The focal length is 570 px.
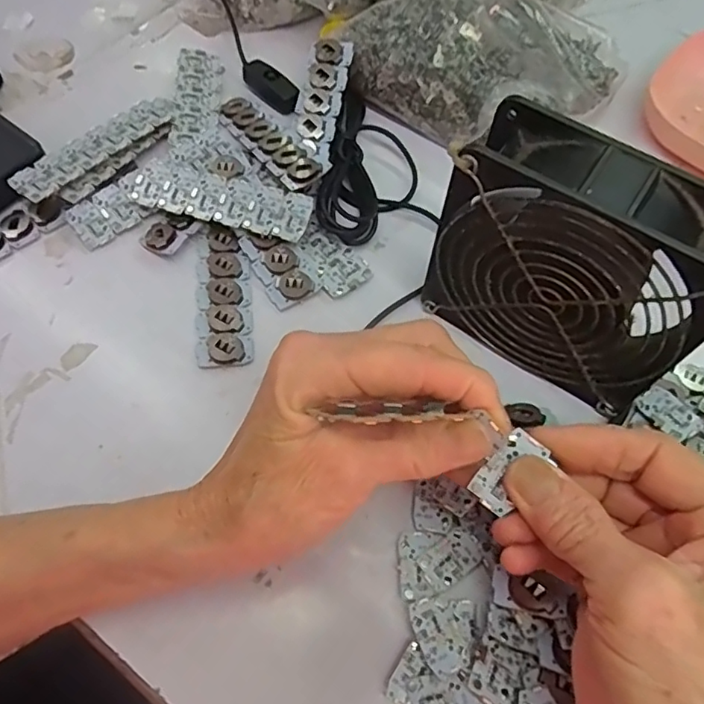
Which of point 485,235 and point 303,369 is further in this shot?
point 485,235

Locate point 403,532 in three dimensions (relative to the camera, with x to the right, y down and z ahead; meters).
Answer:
(0.024, 0.083, 0.261)

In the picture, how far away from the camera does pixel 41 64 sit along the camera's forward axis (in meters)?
0.42

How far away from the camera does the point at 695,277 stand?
206 millimetres

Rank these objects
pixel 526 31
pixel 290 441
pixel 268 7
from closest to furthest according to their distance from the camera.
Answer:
pixel 290 441 < pixel 526 31 < pixel 268 7

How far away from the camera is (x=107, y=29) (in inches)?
17.51

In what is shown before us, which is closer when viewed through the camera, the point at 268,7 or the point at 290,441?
the point at 290,441

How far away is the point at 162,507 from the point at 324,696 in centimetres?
10.7

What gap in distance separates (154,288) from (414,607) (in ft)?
0.71

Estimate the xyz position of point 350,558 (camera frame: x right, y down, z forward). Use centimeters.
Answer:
(-0.1, 9.4, 26.0)

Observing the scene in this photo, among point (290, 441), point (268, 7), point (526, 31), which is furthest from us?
point (268, 7)

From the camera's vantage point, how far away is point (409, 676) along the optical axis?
0.765 feet

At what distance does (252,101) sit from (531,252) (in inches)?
9.77

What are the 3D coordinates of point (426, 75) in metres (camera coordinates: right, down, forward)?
(0.048, -0.177, 0.363)

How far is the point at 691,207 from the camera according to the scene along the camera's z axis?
0.714 ft

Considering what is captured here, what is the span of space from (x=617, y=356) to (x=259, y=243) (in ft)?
0.65

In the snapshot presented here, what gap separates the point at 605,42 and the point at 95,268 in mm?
365

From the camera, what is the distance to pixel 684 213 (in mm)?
219

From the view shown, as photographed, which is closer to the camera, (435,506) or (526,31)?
(435,506)

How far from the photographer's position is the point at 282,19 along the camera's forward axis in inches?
16.71

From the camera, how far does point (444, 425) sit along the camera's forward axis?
0.654ft

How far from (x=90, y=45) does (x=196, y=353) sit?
0.962 ft

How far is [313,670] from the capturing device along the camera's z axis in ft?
0.79
